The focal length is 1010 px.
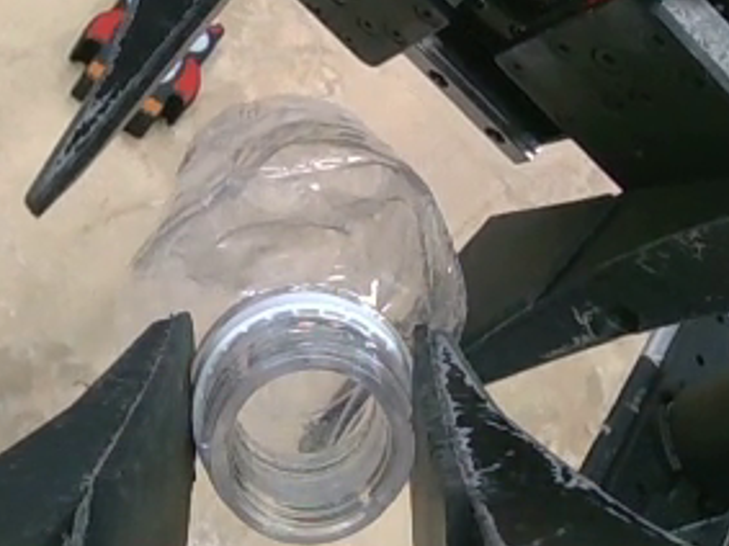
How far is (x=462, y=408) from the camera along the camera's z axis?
0.109 metres

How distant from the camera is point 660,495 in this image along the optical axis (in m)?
0.495

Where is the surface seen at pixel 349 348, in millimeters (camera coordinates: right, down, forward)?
(-2, 10, 137)

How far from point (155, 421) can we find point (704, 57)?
106 mm

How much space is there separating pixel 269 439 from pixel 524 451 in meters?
0.048

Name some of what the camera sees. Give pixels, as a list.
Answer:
- clear unlabelled bottle (287, 202)

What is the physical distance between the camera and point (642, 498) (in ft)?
1.613

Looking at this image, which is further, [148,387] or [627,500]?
[627,500]

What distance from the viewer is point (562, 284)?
7.67 inches

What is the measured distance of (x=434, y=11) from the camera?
183 millimetres

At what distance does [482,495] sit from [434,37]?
124mm

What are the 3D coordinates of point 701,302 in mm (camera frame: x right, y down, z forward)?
(60, 5, 181)

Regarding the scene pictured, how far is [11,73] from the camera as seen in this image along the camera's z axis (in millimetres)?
408

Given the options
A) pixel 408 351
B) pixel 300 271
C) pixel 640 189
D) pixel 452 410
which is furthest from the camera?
pixel 640 189

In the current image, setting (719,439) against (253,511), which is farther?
(719,439)

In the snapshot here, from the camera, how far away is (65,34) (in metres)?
0.431

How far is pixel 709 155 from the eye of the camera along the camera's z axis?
6.85 inches

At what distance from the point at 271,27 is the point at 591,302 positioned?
1.139ft
